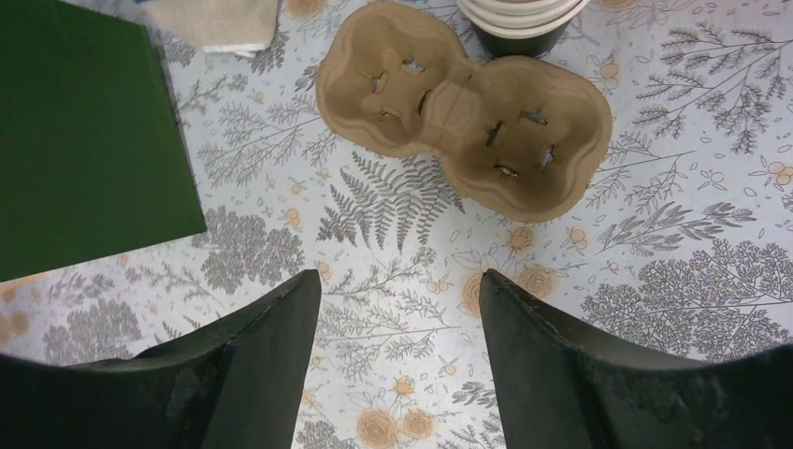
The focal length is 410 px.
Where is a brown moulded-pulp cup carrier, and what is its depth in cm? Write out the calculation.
Position in the image: (511, 117)
Edges: (331, 46), (594, 170)
Span in the image = √((594 - 331)² + (170 - 46)²) = 291 px
Physical span ≈ 21.3 cm
Depth = focal length · physical span / span in the image = 410 · 21.3 / 291 = 30.0 cm
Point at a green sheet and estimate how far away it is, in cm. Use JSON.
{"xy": [100, 200], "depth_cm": 32.8}
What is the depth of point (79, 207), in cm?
31.1
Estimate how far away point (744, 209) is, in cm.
29.8
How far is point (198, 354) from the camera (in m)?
0.075
